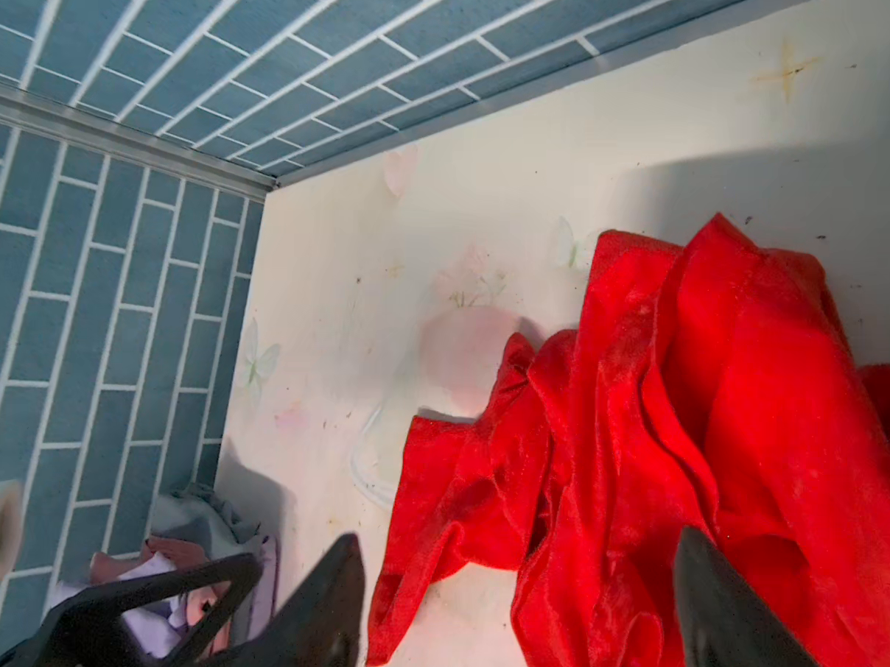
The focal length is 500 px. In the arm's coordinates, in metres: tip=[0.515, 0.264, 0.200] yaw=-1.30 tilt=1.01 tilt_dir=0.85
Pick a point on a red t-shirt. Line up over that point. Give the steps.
Red t-shirt: at (711, 421)
Spot straight below the gripper: (715, 500)
Error right in the image ≈ 0.003 m
Error up in the image ≈ 0.024 m
Image right, in the arm's axes = (cos(yaw), sin(yaw)) = (cos(-1.30), sin(-1.30)) = (0.267, -0.964)
Image up, in the arm's axes = (-sin(yaw), cos(yaw)) = (0.964, 0.267)
Move = error right × image right + error up × image up = 0.003 × (0.267, -0.964) + 0.024 × (0.964, 0.267) = (0.024, 0.004) m
Goal = tip + move = (0.515, 0.264) + (0.024, 0.004) = (0.539, 0.268) m
Distance to move = √(0.024² + 0.004²) = 0.024 m
Lined up before moving (within 0.02 m)? 0.024 ≥ 0.02, so no
